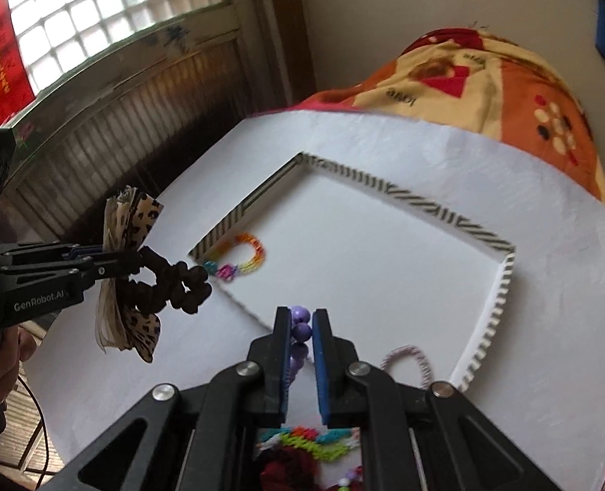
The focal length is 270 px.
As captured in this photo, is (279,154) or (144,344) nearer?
(144,344)

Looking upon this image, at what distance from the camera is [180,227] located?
0.393m

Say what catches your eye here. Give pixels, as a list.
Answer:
- pink braided bracelet (406, 357)
- rainbow bead bracelet (245, 256)

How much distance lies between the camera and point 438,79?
14.72 inches

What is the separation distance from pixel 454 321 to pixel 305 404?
173mm

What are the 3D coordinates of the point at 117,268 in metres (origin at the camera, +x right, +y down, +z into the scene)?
(-0.128, 0.016, 0.157)

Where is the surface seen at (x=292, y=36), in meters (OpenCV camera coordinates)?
(-0.026, -0.600, 0.605)

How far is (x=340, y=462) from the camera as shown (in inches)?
7.25

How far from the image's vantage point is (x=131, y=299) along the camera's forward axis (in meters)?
0.168

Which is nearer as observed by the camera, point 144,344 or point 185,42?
point 144,344

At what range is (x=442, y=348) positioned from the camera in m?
0.233

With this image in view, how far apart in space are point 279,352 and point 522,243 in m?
0.359

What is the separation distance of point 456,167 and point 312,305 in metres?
0.274

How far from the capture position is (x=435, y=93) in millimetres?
373

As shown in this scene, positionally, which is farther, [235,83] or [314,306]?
[235,83]

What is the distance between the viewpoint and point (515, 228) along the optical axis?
0.282 meters

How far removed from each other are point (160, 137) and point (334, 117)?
37.4 centimetres

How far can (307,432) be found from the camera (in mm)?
198
